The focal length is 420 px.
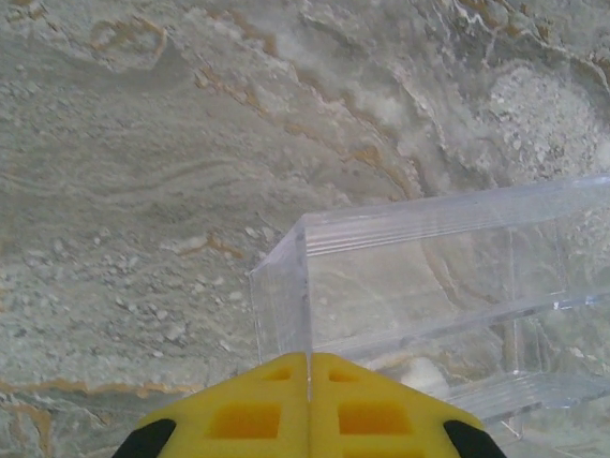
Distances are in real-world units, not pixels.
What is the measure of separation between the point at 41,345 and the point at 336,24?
0.143 meters

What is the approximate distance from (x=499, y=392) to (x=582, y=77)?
13.6 cm

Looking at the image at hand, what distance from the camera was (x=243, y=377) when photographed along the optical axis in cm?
8.0

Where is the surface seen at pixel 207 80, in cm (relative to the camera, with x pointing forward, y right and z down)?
(13.5, -3.2, -4.8)

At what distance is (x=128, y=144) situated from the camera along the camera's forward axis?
0.130 m

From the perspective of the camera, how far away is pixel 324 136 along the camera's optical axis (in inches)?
5.78

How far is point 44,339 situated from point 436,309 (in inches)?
5.40

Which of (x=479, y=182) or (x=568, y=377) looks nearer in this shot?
(x=479, y=182)

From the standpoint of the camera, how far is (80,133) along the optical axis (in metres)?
0.126

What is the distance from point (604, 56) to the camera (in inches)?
6.94

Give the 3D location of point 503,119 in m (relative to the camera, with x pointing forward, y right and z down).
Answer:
(0.166, 0.079, -0.044)

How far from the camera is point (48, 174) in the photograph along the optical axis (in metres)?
0.125

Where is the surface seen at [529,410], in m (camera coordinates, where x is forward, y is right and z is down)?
(0.172, 0.092, 0.074)

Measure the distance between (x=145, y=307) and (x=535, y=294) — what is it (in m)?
0.156

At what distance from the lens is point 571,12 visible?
0.170 meters

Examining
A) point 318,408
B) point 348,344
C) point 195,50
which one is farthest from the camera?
point 348,344

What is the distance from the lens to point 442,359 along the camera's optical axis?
169 millimetres

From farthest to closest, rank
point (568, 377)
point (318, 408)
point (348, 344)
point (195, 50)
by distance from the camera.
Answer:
point (568, 377) → point (348, 344) → point (195, 50) → point (318, 408)

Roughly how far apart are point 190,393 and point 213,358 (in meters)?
0.014

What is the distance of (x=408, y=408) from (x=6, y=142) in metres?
0.129

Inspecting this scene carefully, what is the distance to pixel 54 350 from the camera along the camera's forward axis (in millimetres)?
131

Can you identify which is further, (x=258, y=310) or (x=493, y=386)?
(x=493, y=386)

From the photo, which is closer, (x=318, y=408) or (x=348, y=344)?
(x=318, y=408)
